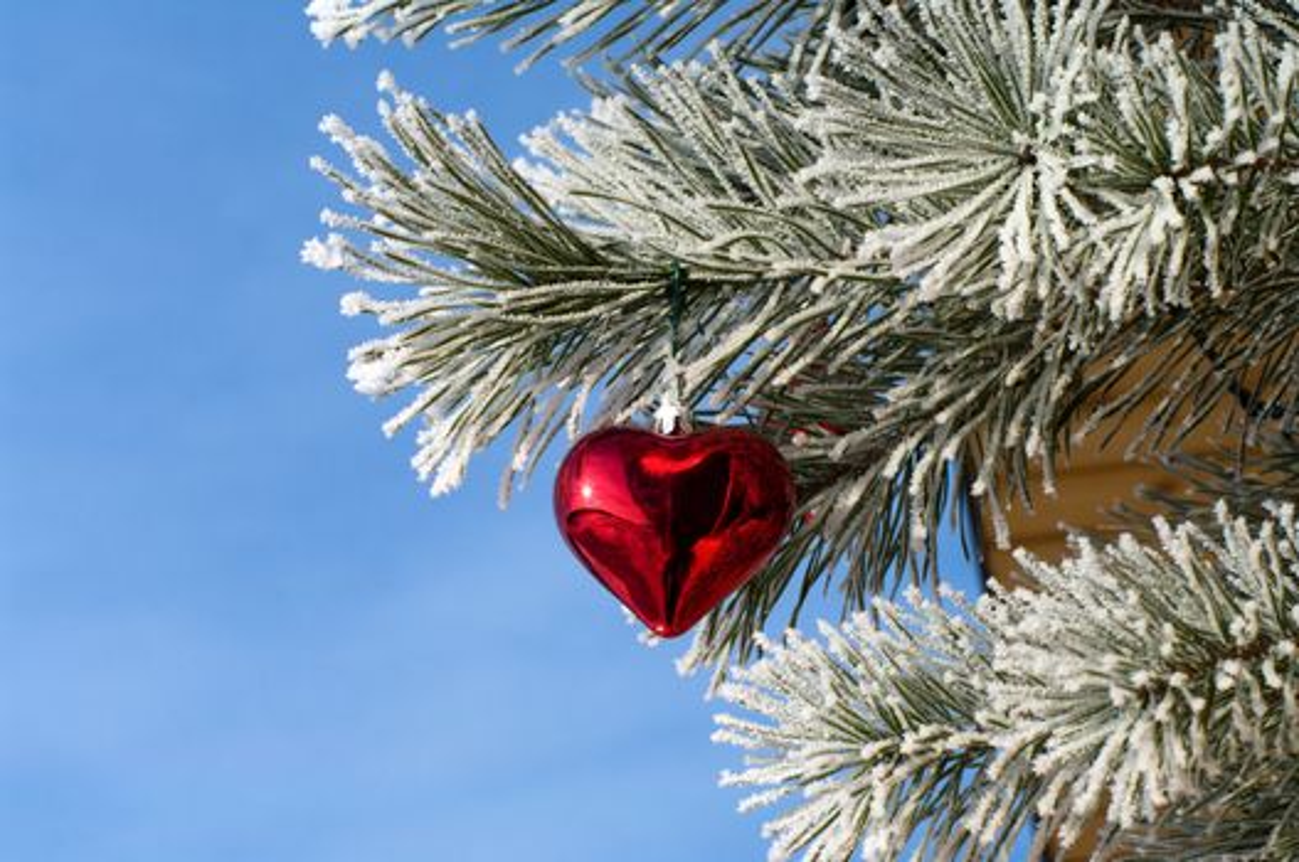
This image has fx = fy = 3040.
Q: So how far away from us is the red heart ornament @ x=674, y=515 in this picture in mm?
A: 886
Q: Where along the depth axis is the ornament hanging loop @ x=671, y=363, counting from the camera in mm?
A: 870
Q: What's the camera's distance to the surface at x=979, y=220 in mm?
A: 797
Q: Let me know whether the surface at x=1066, y=715 is farther from the camera than 1000 millimetres. Write 1 for yes and 0 for no.
A: 0
Q: Guess how far the surface at x=1265, y=136 is from the lens. Measure in mm.
A: 789
Q: What is the true 3D distance from the red heart ornament @ x=674, y=515 to the ornament hanging loop @ x=671, y=363 in mm?
A: 47
Q: Quick check: how far is the surface at x=979, y=220 from the surface at x=681, y=321 in mm?
A: 121
